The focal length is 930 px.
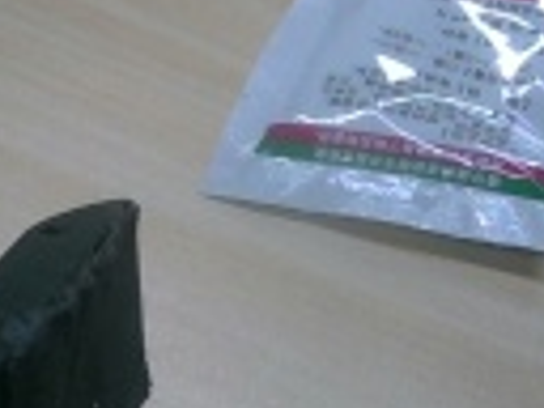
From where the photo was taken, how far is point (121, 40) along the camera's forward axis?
0.704 ft

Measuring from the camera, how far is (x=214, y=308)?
0.17m

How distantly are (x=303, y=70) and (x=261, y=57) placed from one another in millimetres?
14

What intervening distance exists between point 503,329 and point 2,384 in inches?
4.24

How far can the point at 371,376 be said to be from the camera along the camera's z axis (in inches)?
6.13

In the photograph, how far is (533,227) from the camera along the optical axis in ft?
0.53

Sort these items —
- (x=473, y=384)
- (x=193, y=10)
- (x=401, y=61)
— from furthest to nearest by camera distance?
(x=193, y=10)
(x=401, y=61)
(x=473, y=384)

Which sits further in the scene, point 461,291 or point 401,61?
point 401,61

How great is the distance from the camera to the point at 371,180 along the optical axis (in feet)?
0.57

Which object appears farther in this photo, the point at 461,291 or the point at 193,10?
the point at 193,10

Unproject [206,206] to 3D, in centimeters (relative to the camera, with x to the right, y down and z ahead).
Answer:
(-1.2, 0.0, 18.3)

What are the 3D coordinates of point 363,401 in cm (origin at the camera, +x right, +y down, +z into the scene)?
(1.6, 3.3, 15.4)

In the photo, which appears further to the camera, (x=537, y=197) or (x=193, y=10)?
(x=193, y=10)

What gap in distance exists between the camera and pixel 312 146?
179 mm

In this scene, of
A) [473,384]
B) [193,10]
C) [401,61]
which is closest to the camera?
[473,384]

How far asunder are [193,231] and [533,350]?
67 millimetres

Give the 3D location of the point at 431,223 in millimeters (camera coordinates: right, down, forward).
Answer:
(29, 3, 166)

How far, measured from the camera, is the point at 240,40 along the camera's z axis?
210mm

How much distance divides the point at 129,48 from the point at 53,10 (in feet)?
0.08

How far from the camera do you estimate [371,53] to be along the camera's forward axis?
187 millimetres

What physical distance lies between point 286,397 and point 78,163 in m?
0.07

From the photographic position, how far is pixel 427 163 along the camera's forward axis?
0.17 metres

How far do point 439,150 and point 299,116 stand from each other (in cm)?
3.0
